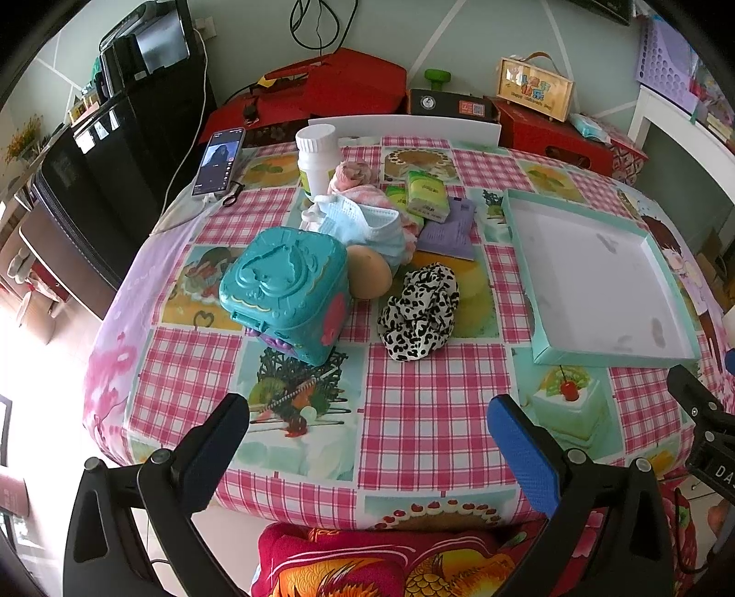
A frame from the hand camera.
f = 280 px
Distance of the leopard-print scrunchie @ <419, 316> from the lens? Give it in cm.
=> approximately 21.8 centimetres
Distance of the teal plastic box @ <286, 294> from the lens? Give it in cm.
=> approximately 16.9 centimetres
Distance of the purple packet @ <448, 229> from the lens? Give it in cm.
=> approximately 28.7 centimetres
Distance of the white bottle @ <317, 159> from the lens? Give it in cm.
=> approximately 29.3 centimetres
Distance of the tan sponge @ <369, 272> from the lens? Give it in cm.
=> approximately 22.5 centimetres
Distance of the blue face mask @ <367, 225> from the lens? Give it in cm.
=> approximately 20.0 centimetres
